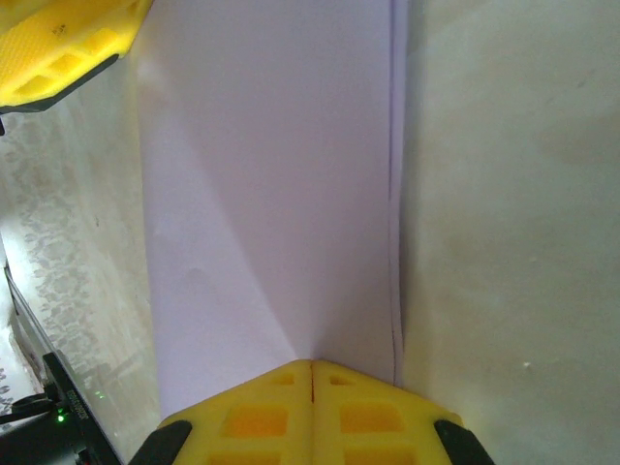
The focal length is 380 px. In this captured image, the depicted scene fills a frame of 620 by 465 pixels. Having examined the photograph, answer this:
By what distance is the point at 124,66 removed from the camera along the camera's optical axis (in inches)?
5.02

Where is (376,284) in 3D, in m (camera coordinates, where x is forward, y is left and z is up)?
(0.074, -0.013, -0.009)

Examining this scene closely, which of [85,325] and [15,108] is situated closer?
[15,108]

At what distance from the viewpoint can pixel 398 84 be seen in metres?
0.061

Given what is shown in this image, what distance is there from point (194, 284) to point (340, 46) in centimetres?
9.2

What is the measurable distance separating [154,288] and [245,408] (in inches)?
3.97

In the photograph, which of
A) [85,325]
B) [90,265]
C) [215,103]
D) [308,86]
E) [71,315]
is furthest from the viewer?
[71,315]

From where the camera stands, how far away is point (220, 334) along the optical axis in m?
0.126

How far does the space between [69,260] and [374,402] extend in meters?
0.255

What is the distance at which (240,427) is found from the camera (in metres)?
0.071

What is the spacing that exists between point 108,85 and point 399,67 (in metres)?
0.124

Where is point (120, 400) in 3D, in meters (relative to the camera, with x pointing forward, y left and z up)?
(0.249, 0.125, -0.108)

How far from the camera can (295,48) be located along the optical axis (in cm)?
7.4

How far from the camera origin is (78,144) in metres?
0.181

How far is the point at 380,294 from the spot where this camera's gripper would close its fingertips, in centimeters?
3.3

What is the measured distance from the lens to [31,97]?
107 millimetres

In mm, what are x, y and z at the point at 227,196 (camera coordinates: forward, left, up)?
(103, 22, 11)

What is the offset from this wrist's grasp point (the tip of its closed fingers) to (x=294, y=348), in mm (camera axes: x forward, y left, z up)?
(5, 5, 6)

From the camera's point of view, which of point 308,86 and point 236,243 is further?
point 236,243

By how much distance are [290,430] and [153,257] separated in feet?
0.354

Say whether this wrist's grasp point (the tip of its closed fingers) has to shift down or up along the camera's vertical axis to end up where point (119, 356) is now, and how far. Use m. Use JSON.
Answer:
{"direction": "down", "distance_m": 0.035}

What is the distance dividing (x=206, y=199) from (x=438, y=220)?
7.1 cm

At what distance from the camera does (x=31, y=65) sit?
0.095 m

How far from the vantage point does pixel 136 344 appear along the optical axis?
19.3 centimetres

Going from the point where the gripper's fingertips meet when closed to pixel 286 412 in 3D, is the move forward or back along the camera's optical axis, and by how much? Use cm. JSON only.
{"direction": "back", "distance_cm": 2.5}

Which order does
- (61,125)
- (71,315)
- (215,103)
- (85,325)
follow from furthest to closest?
(71,315)
(85,325)
(61,125)
(215,103)

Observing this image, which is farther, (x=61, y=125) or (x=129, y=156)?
(x=61, y=125)
